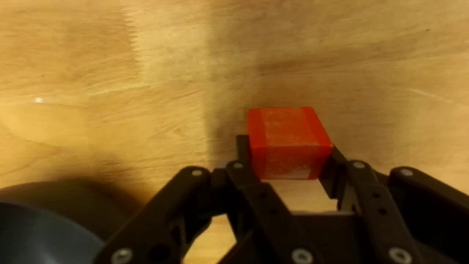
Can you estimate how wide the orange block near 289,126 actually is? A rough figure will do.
42 mm

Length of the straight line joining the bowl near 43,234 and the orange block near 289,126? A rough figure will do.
245 mm

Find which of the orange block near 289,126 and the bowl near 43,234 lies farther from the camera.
the bowl

